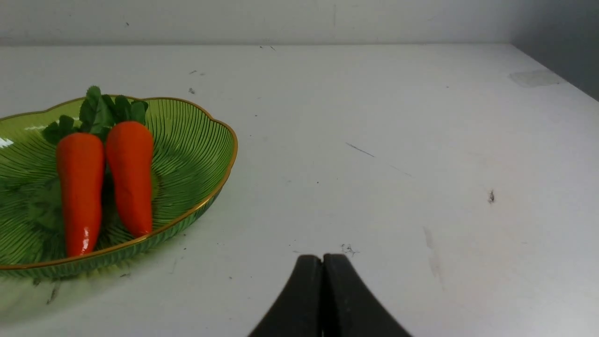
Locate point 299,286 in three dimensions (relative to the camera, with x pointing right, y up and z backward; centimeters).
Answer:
(-0.2, -2.5, -9.6)

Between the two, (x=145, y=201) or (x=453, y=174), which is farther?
(x=453, y=174)

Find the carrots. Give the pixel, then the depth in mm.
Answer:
[80,187], 335 mm

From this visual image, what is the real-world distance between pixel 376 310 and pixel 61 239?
12.52 inches

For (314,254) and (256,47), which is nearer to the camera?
(314,254)

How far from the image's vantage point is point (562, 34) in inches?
30.32

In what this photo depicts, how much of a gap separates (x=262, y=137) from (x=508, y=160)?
0.266 m

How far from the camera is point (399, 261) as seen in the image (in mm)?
327

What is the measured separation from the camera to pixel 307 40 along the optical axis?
73.7 cm

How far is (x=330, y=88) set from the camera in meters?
0.589

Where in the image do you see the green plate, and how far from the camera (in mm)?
(206,141), 419 mm

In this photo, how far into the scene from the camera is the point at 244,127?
492mm

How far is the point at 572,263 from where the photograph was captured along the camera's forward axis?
0.332 m

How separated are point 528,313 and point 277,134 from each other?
0.301 m

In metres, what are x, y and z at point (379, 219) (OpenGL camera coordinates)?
(0.061, -0.038, -0.366)

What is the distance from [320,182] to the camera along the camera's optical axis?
407 mm

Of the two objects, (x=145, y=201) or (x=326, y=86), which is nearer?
(x=145, y=201)

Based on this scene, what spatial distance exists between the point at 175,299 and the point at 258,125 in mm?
253

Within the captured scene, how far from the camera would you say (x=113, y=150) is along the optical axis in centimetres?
37.3
